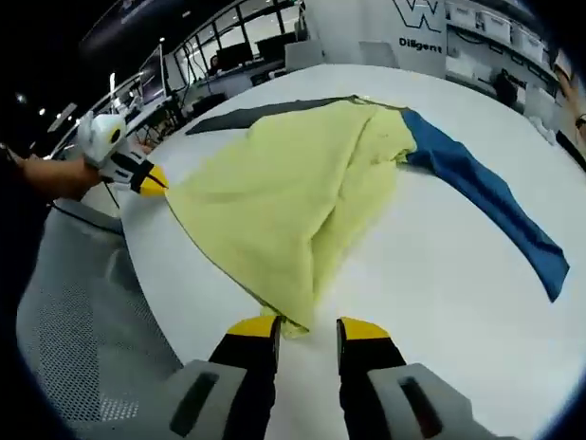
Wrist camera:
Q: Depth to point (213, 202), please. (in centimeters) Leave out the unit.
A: 21.7
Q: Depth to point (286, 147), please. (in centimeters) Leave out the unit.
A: 24.6
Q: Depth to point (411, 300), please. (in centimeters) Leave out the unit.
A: 13.6
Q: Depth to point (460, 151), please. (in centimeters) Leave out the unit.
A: 20.1
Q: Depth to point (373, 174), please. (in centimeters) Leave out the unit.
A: 20.7
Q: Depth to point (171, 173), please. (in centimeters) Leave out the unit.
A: 26.9
